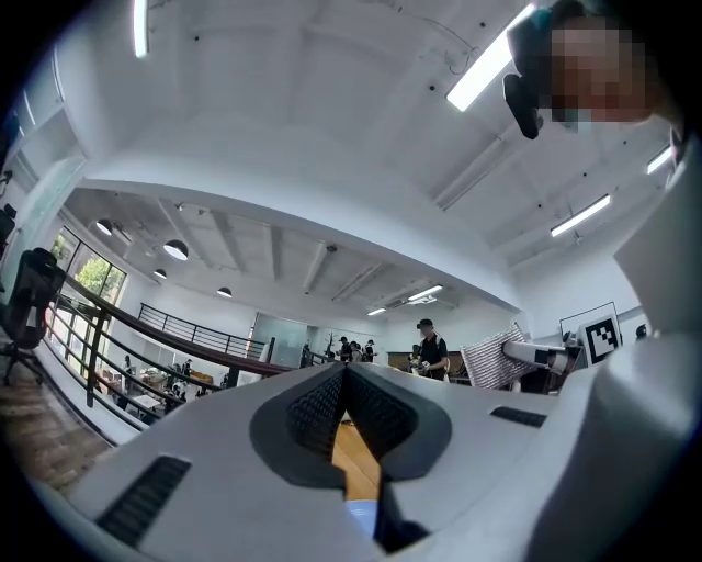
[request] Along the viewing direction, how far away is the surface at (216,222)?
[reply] The camera is 124.1 inches from the surface at (216,222).
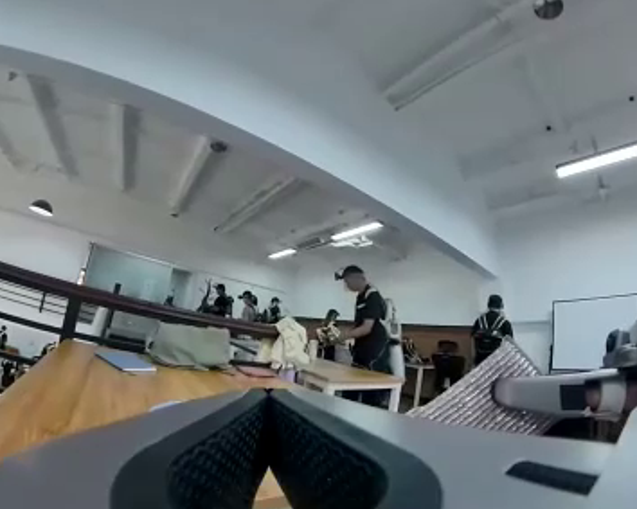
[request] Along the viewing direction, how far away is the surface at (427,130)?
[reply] The camera is 124.2 inches from the surface at (427,130).
